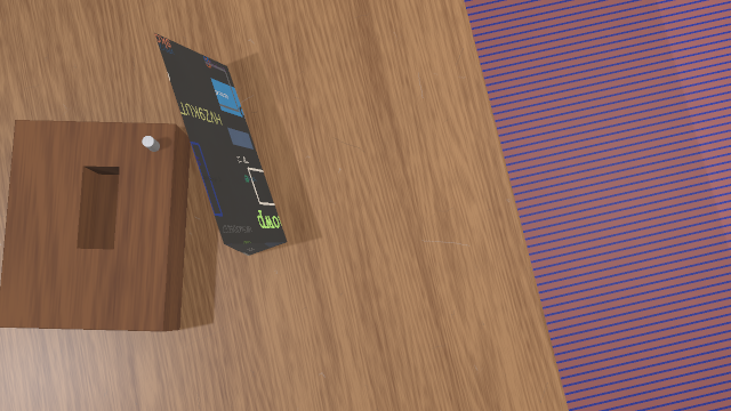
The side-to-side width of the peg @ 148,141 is 0.7cm.
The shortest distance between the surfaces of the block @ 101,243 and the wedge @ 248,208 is 1.2cm.
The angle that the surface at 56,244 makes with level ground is 0 deg.
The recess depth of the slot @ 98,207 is 2.9cm.
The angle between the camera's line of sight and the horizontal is 82 deg.
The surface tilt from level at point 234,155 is 73 deg.
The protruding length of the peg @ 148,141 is 1.4cm.
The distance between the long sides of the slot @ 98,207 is 2.3cm.
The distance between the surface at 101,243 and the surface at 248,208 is 10.6cm.
